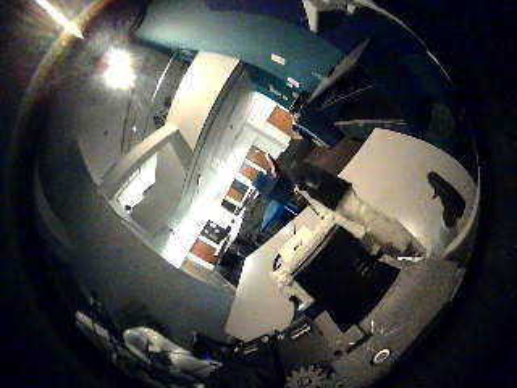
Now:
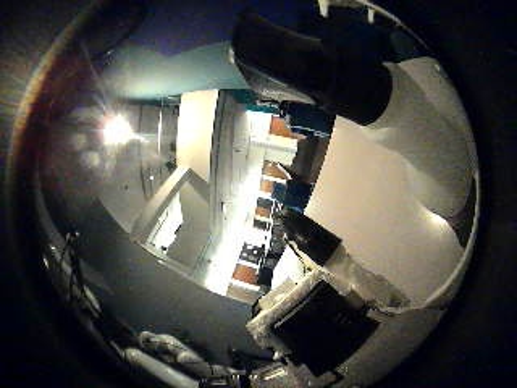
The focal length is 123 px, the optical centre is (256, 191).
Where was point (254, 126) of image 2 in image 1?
[255, 109]
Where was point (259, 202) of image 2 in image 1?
[233, 185]
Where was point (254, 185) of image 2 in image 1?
[234, 166]
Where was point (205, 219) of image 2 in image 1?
[179, 187]
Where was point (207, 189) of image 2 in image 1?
[189, 157]
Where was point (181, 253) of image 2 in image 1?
[145, 216]
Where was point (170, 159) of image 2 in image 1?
[160, 113]
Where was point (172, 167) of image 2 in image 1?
[159, 122]
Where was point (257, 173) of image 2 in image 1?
[241, 156]
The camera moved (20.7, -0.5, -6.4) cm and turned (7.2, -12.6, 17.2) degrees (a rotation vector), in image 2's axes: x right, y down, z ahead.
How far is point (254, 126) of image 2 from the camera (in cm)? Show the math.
Match in image 1: (255, 109)
Lens distortion: too large to triangulate
Depth ≈ 596.3 cm
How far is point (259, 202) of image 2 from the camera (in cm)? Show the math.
Match in image 1: (233, 185)
Lens distortion: small
Without the rotation = (233, 185) rotated by (-7.2, 12.6, -17.2) degrees = (261, 203)
Disparity in x = 261 − 259 = 2 px, too small to triangulate
Depth ≈ 676.3 cm
